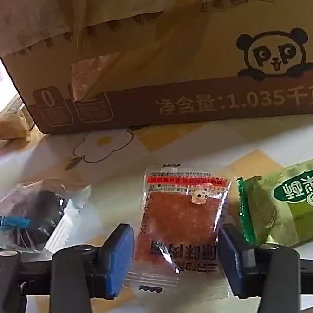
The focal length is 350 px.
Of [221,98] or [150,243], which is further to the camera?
[221,98]

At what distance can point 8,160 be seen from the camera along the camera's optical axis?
33.8cm

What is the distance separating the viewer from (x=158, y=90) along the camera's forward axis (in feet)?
0.847

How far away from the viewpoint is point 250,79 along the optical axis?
22.5 centimetres

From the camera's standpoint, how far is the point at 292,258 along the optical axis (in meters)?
0.087

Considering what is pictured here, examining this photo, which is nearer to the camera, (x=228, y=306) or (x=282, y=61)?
(x=228, y=306)

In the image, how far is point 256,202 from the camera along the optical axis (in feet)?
0.515

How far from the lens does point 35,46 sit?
0.271 metres

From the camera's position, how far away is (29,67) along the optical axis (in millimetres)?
291

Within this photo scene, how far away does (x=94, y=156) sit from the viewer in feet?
0.927

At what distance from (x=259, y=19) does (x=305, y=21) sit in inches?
1.13

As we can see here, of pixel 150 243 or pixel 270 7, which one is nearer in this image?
pixel 150 243

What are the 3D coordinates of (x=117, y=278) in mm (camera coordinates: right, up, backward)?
(-12, -38, -103)

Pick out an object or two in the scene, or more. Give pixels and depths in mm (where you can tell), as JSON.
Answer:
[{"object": "clear dark-snack packet", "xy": [33, 217]}, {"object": "green wrapped cake", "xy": [311, 203], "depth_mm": 146}, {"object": "flat red snack packet", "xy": [182, 226], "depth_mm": 144}]

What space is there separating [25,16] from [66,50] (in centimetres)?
4.8

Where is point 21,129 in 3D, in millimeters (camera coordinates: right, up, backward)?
(-147, 28, -355)

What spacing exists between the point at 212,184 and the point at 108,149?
148 millimetres

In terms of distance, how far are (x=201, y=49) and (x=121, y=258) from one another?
0.159m
